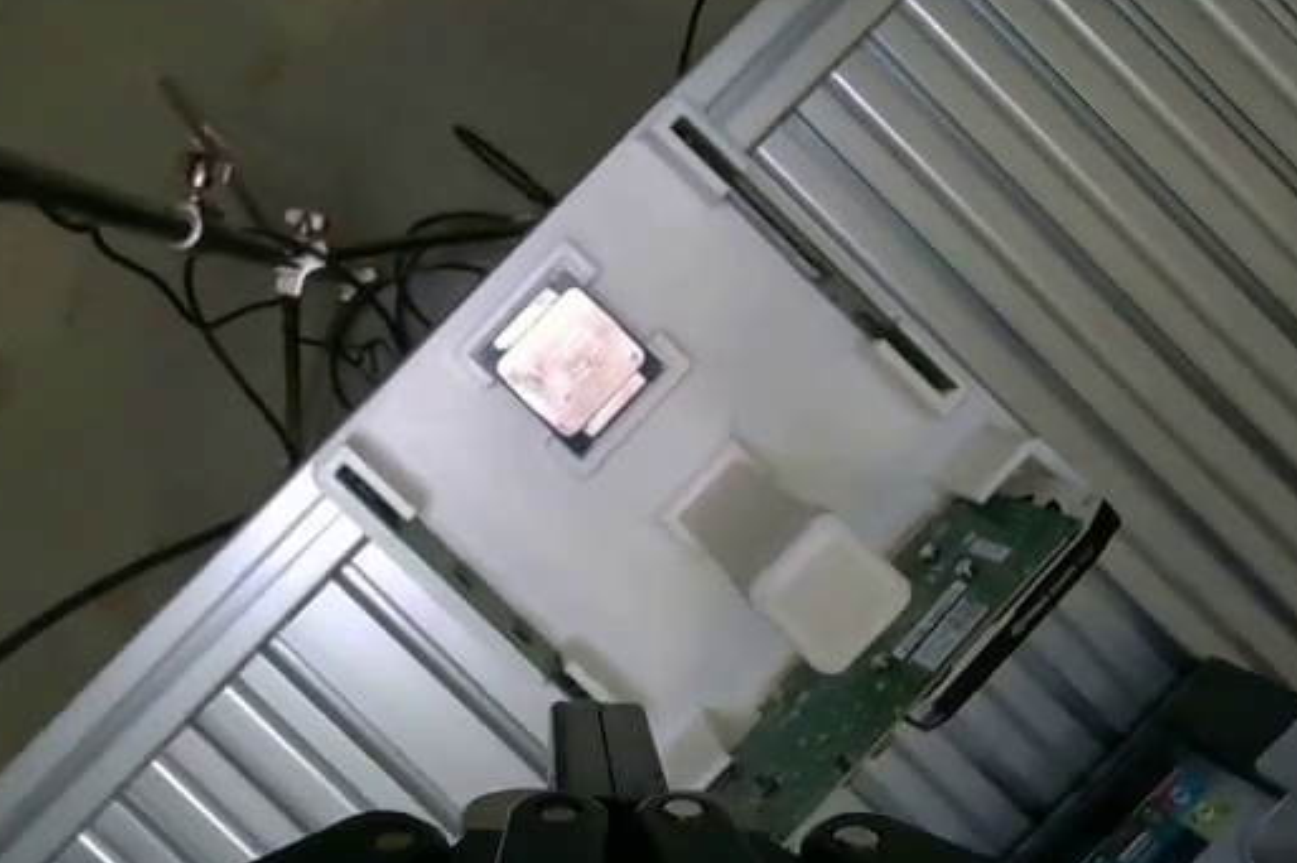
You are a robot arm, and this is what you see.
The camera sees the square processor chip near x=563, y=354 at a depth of 35.3 centimetres.
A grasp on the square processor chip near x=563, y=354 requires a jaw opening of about 5.0 centimetres.
